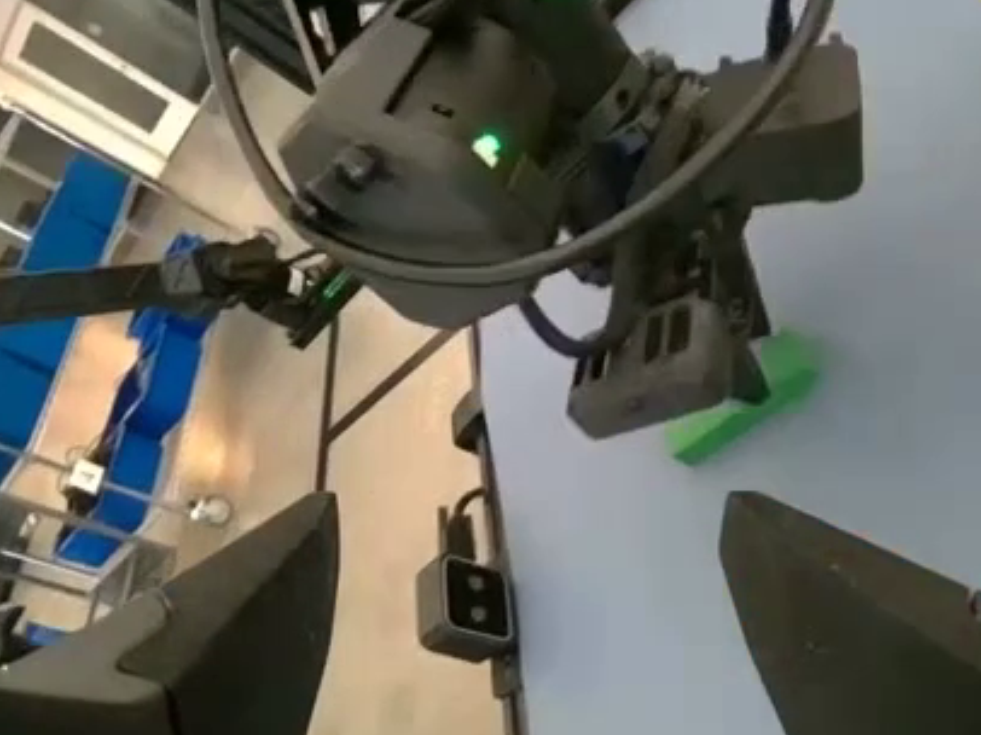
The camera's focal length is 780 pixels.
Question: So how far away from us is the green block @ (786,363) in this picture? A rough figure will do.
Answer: Around 34 centimeters

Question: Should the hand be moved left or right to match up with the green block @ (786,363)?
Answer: Right

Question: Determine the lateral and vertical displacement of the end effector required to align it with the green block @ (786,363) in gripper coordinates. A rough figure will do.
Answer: Right by 13 centimeters, down by 5 centimeters

